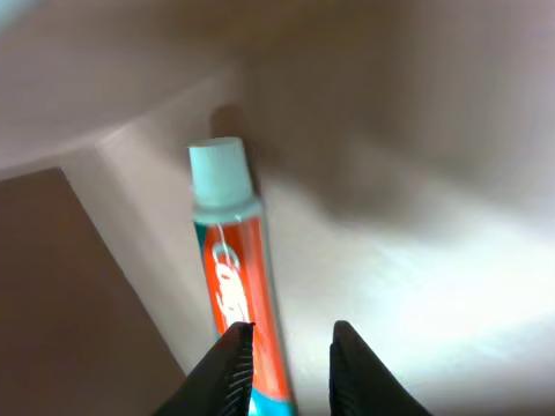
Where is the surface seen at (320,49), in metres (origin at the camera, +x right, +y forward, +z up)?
(0.013, 0.109, 0.046)

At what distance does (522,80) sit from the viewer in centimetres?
9.8

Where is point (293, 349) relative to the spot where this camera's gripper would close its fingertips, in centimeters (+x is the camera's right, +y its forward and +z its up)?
(0.6, 4.9, -2.1)

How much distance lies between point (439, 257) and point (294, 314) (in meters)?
0.06

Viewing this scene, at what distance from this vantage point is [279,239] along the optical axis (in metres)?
0.13

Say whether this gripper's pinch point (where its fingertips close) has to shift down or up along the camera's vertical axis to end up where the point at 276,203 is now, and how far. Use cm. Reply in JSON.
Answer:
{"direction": "up", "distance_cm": 3.5}

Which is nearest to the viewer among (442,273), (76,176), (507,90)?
(507,90)

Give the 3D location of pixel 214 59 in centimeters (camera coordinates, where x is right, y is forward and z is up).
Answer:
(-2.0, 11.7, 4.6)

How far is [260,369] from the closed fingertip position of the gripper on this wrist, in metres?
0.04

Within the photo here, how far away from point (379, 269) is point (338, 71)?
0.07 meters

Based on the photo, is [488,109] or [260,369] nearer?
[488,109]

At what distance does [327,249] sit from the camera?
12.8cm

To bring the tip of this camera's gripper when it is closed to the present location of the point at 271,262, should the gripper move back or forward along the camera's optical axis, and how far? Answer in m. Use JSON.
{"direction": "forward", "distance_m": 0.039}

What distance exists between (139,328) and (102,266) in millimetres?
30

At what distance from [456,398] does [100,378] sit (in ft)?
0.42

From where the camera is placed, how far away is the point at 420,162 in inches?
4.39

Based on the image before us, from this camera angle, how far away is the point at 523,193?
10.7 cm

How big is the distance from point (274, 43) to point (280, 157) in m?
0.03

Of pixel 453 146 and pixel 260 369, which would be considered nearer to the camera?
pixel 453 146

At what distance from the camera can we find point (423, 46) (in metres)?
0.10

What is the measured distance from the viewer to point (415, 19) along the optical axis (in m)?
0.10

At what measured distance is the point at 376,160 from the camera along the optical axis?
0.12m

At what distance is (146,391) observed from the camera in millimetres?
151

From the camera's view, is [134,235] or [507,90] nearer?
[507,90]

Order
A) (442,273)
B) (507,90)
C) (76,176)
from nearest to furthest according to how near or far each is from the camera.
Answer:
(507,90)
(442,273)
(76,176)

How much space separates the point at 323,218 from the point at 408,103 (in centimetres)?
4.4

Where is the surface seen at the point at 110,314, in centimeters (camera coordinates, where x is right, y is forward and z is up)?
(-6.5, 14.7, -4.2)
